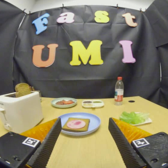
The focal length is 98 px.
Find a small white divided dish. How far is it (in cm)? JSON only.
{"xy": [92, 104], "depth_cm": 69.0}
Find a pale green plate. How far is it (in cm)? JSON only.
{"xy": [64, 106], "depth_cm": 60.6}
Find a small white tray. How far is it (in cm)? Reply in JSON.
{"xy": [146, 121], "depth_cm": 34.3}
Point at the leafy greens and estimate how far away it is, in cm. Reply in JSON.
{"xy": [134, 117], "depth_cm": 39.4}
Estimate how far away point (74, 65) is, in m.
1.027
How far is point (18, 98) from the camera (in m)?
0.261
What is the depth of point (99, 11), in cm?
100.9
